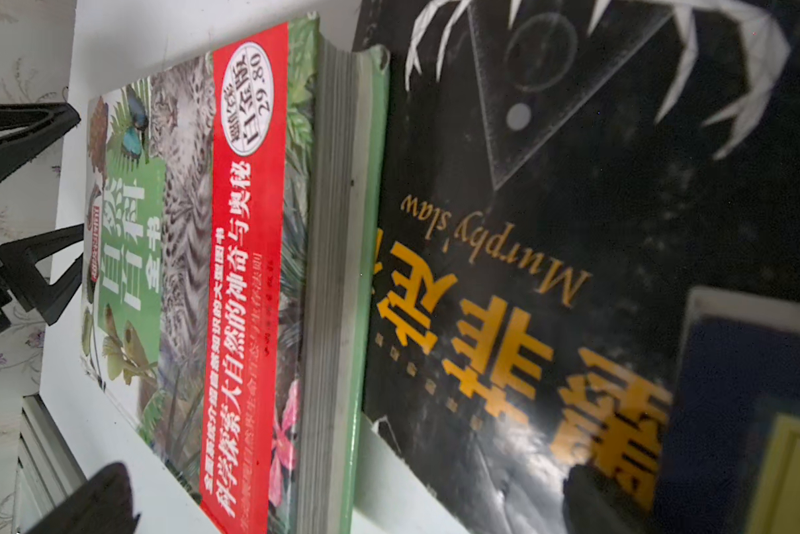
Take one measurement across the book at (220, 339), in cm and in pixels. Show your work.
True size ≈ 17.9 cm
Endpoints: (208, 516), (242, 40)
Apparent size = √((242 − 208)² + (516 − 40)²) = 477 px
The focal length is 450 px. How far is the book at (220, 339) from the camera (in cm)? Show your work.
Depth = focal length × true size ÷ apparent size = 450 × 17.9 ÷ 477 = 16.9 cm
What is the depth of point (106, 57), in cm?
37.6
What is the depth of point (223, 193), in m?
0.177
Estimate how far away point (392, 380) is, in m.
0.145
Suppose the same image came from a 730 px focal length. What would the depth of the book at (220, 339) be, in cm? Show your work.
Depth = focal length × true size ÷ apparent size = 730 × 17.9 ÷ 477 = 27.4 cm
